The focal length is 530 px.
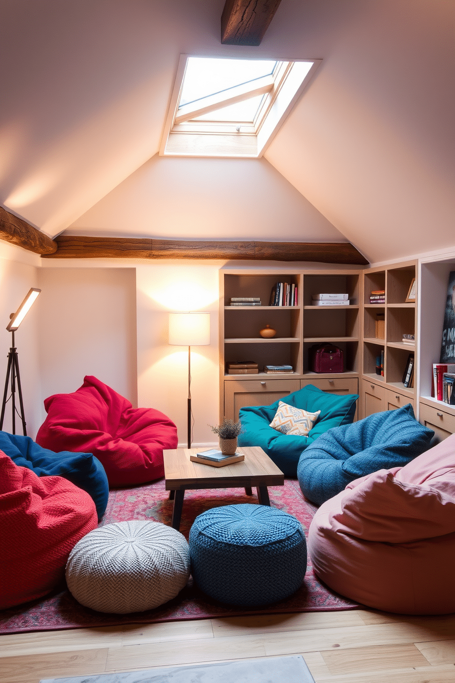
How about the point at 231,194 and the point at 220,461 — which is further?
the point at 231,194

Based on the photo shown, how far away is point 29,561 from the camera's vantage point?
249cm

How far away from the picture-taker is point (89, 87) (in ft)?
8.90

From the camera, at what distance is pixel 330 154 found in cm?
409

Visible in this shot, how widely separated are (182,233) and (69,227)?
1080mm

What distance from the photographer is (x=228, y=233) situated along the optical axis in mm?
5328

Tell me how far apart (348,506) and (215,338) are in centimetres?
314

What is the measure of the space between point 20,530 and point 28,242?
88.6 inches

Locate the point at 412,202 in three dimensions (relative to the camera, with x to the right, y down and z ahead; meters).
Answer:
(1.33, -1.00, 3.84)

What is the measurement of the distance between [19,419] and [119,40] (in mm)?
3323

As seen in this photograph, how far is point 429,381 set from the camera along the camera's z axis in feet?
14.0

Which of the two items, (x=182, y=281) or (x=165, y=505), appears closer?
(x=165, y=505)

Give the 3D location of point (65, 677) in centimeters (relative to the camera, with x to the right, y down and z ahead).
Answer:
(-62, 128, 203)

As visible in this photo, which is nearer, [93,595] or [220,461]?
[93,595]

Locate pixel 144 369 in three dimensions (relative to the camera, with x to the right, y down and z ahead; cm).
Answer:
(-85, 28, 542)

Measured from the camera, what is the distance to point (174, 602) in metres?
2.53

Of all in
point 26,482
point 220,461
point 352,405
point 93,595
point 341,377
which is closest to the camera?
point 93,595

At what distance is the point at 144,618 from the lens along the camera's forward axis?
2391 mm

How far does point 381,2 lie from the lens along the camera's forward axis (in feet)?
7.88

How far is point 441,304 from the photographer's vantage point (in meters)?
4.23

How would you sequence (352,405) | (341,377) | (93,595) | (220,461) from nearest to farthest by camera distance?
(93,595), (220,461), (352,405), (341,377)

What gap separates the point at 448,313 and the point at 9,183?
129 inches

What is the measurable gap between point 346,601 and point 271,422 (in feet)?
7.53
